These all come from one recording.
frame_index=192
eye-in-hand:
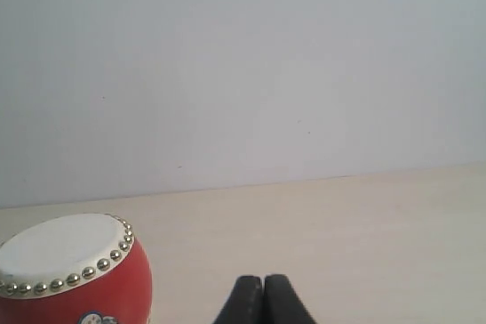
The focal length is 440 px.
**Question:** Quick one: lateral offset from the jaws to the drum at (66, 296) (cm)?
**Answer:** left by 14.7 cm

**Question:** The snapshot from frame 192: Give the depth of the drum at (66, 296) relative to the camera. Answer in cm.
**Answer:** about 33.8 cm

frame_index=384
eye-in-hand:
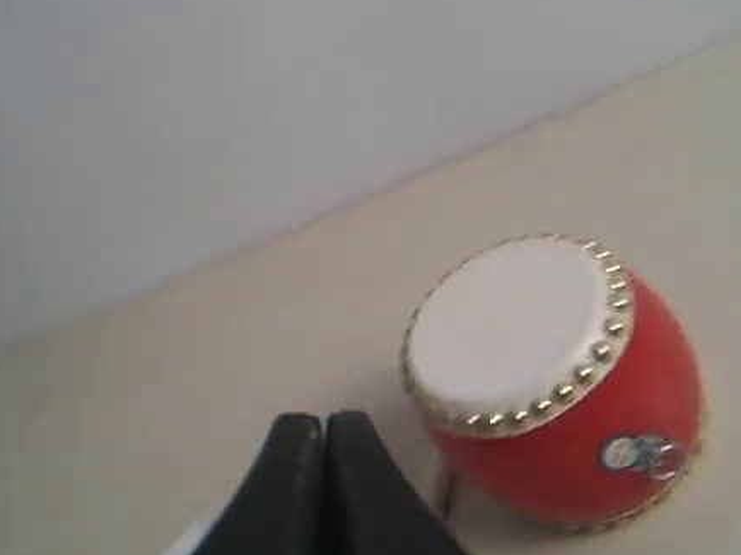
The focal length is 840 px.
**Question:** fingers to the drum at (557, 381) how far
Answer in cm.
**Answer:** about 26.6 cm

